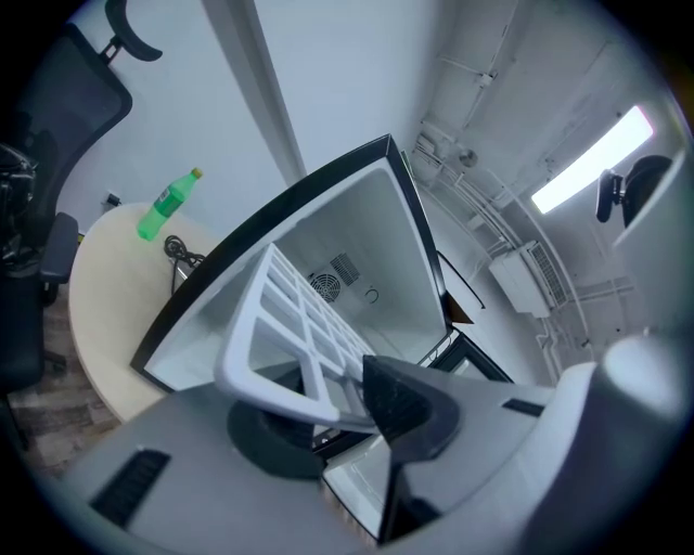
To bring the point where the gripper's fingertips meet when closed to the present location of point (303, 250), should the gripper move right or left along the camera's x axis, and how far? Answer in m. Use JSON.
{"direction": "left", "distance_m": 0.106}

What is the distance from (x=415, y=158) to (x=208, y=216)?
94.63 inches

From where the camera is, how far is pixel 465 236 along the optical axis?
1.975 m

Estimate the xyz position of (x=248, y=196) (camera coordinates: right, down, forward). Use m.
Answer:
(-0.764, -0.628, 1.083)

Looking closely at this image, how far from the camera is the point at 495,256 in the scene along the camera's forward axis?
1818 millimetres

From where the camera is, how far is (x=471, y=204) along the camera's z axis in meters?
1.670

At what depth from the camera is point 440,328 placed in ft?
1.071

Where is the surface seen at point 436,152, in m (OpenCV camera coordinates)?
(1.061, -1.492, 1.522)

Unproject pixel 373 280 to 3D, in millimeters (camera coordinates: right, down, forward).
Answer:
(73, 8, 447)

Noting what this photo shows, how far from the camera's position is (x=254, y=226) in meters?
0.129

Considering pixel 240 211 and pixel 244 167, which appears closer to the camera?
pixel 244 167

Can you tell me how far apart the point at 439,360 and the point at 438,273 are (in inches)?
7.56

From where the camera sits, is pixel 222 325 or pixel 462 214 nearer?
pixel 222 325

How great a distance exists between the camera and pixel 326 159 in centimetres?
113.5

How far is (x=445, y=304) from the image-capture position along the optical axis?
0.283m

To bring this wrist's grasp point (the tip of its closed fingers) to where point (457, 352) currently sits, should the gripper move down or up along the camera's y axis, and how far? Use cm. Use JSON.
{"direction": "down", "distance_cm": 10.4}

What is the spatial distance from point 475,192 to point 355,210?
6.958 ft

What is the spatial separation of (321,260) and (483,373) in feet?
1.410

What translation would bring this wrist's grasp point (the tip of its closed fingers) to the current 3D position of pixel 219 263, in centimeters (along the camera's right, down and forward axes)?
(-12.4, -6.6, 1.6)

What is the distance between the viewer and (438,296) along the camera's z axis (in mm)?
266

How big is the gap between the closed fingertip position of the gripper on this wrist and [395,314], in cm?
34.9

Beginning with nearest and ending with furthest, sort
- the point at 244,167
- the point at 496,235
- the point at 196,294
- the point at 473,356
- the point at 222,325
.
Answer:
the point at 196,294, the point at 473,356, the point at 222,325, the point at 244,167, the point at 496,235

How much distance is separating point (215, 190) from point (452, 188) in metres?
2.455

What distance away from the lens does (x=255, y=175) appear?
983 mm

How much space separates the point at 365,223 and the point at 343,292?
19.6 centimetres

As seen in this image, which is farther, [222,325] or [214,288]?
[222,325]

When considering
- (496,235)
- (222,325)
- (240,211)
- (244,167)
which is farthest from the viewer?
(496,235)
